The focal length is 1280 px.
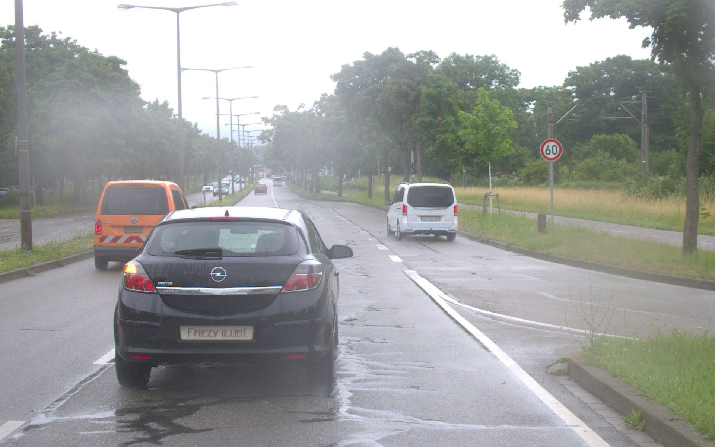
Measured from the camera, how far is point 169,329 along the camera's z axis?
8880 mm

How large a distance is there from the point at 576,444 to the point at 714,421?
841mm

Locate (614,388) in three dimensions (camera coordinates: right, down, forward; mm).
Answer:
(1930, 1255, 9497)

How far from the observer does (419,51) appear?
73.1 m

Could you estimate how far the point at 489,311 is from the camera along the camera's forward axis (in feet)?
55.7

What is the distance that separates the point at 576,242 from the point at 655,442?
24508 millimetres

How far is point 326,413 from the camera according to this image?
8.89m

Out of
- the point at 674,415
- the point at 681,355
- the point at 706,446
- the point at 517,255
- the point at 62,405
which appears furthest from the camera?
the point at 517,255

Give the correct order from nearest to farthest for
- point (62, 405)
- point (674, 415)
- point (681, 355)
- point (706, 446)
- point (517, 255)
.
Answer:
point (706, 446) → point (674, 415) → point (62, 405) → point (681, 355) → point (517, 255)

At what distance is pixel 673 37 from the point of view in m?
26.5

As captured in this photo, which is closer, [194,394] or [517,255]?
[194,394]

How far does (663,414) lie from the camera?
823 centimetres

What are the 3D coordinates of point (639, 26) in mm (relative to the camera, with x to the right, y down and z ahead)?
(6472, -4352, 29059)

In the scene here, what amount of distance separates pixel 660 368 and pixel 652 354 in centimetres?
58

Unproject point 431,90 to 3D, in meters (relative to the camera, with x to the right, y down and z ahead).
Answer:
(4.34, -7.24, 72.56)

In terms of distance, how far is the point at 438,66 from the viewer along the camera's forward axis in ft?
237

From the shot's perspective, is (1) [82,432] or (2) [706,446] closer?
(2) [706,446]

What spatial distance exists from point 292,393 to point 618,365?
2.80 m

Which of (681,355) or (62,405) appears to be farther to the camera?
(681,355)

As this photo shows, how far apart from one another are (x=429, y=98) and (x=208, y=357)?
63155 mm

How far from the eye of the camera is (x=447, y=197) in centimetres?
4050

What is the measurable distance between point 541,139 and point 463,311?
688 inches

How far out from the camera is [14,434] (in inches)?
320
